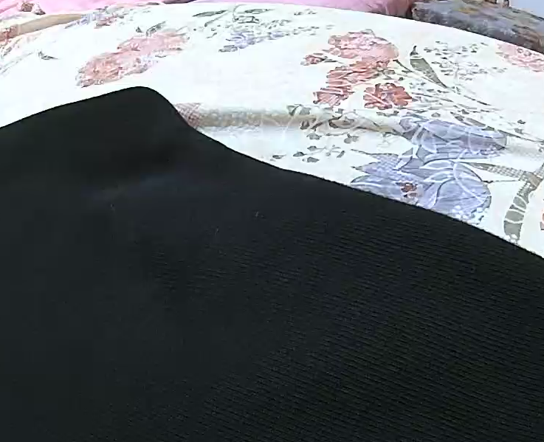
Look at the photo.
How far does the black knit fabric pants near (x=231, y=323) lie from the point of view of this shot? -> 12.6 centimeters
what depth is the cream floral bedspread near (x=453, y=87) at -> 27.4 centimeters
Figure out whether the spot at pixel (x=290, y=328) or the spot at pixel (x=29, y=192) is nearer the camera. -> The spot at pixel (x=290, y=328)
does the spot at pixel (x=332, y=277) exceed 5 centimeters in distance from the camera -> Yes
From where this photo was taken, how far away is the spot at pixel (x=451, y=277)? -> 12.6 centimeters
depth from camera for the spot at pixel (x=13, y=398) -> 12.2 centimeters
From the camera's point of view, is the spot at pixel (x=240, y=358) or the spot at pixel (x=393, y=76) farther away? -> The spot at pixel (x=393, y=76)
